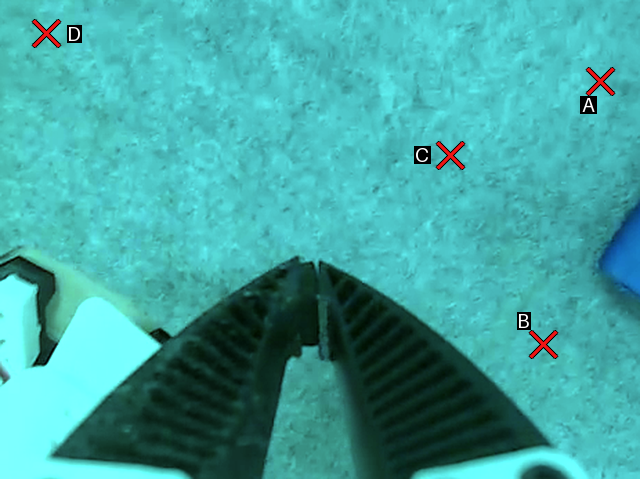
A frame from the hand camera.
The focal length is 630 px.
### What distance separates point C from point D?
about 13.8 centimetres

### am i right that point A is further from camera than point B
no

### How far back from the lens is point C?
about 22.1 centimetres

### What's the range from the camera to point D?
about 19.8 centimetres

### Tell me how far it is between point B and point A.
about 10.5 centimetres

